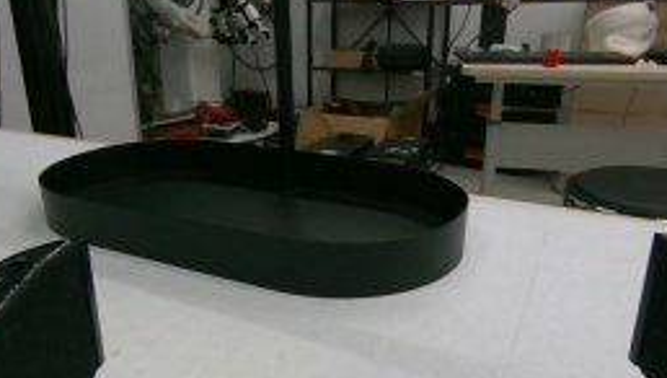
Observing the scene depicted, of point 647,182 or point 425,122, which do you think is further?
point 425,122

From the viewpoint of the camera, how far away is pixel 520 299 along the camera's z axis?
28.1 cm

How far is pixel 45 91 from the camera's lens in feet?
4.516

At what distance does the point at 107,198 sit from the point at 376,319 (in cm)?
25.5

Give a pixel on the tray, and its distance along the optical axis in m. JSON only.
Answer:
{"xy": [327, 265], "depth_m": 0.273}

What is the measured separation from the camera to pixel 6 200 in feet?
1.370

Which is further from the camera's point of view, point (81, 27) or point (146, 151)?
point (81, 27)

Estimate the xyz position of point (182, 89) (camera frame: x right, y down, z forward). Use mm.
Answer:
(-820, -535, 3046)

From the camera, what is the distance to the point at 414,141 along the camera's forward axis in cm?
200.8

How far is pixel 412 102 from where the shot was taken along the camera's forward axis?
2.658m

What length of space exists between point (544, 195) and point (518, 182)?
0.743ft

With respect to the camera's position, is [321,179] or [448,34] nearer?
[321,179]

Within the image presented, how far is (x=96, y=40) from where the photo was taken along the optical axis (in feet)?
7.865

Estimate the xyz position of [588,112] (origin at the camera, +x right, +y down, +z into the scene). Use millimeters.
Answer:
(1004, -297, 2301)

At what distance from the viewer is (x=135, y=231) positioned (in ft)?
1.031

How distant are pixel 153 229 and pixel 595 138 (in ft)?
5.588

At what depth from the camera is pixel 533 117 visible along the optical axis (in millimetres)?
2530

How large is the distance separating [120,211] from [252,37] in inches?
114.54
